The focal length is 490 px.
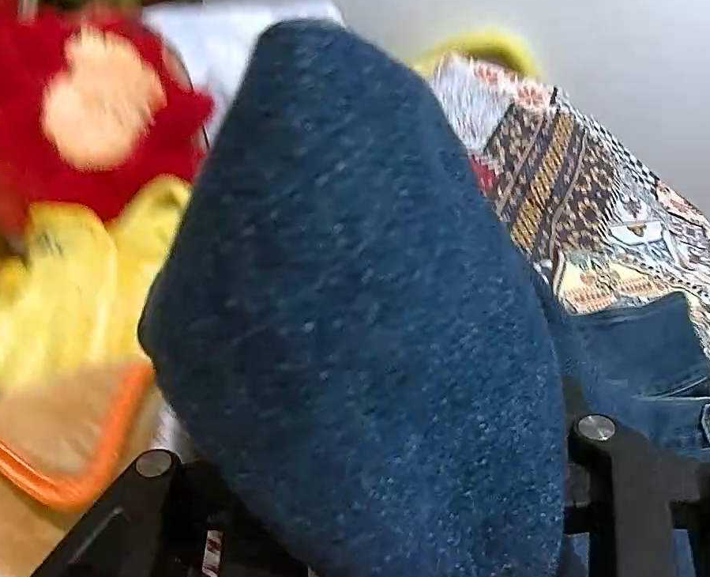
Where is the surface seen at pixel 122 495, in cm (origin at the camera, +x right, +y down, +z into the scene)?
(-4.2, 3.7, 7.2)

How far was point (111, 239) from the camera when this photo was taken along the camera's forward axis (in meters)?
0.300

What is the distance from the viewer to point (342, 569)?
63mm

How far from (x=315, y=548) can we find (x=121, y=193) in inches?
15.89

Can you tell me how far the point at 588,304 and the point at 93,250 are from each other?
405 mm

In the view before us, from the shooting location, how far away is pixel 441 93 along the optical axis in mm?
600

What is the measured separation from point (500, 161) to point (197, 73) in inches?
16.23

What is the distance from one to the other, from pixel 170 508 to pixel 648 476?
3.12 inches

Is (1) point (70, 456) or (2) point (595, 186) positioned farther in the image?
(2) point (595, 186)

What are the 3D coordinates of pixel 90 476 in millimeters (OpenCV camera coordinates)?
(-124, 88, 187)

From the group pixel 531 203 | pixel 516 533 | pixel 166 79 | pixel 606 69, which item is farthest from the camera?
pixel 606 69

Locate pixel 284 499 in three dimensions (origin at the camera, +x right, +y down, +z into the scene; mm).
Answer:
(-11, 29, 63)

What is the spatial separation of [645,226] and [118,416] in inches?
26.29

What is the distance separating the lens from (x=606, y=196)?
0.589 metres

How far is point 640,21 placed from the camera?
1084 mm

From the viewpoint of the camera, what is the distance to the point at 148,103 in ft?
1.402

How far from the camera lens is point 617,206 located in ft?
1.934

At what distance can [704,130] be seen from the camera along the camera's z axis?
1.206 m

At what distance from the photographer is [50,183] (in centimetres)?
35.3

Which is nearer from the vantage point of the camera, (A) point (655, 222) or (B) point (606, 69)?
(A) point (655, 222)

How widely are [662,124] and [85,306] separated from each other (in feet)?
5.231

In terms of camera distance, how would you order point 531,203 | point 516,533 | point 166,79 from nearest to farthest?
point 516,533
point 166,79
point 531,203

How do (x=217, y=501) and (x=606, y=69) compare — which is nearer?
(x=217, y=501)
